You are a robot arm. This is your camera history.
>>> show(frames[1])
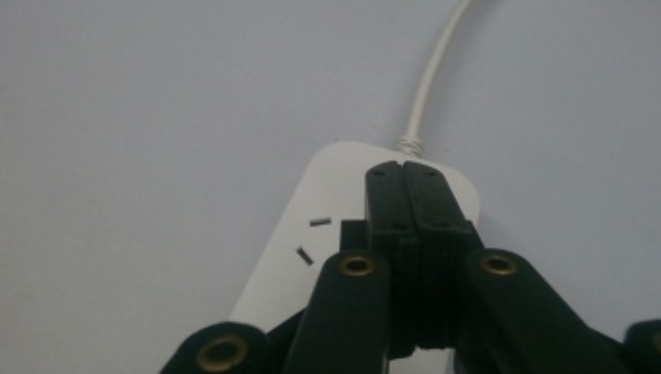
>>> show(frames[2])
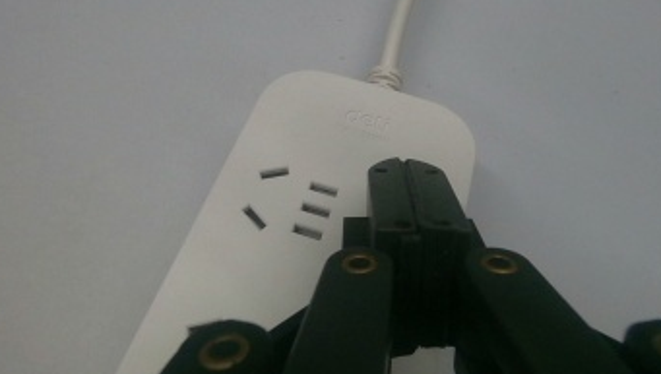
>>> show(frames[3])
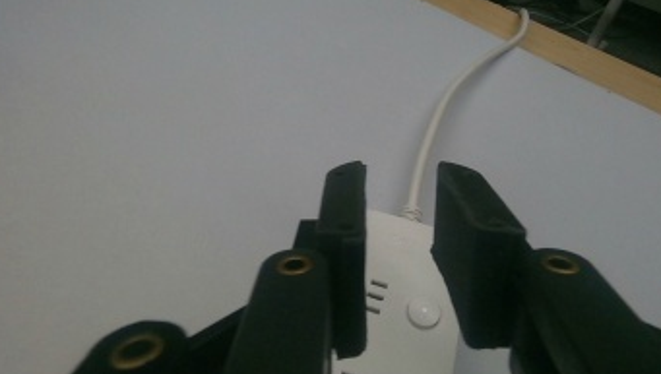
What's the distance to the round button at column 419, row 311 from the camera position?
183 millimetres.
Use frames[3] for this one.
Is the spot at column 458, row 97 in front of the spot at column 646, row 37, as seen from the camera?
Yep.
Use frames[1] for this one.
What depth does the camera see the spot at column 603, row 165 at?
198 millimetres.
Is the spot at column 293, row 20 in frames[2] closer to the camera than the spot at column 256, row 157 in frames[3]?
Yep.
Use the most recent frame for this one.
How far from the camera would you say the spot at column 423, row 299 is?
187 millimetres.
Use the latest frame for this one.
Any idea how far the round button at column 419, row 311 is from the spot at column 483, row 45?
285 millimetres.
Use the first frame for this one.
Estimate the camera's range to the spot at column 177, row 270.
175 millimetres.
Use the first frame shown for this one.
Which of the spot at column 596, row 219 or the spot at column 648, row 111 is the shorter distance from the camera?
The spot at column 596, row 219.
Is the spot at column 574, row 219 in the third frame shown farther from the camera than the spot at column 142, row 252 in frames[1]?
Yep.
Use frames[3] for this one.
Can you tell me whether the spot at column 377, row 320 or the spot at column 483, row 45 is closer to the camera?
The spot at column 377, row 320.
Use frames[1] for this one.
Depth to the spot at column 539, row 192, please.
191 millimetres.
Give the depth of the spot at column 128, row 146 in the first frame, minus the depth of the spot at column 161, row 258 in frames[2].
73 millimetres.
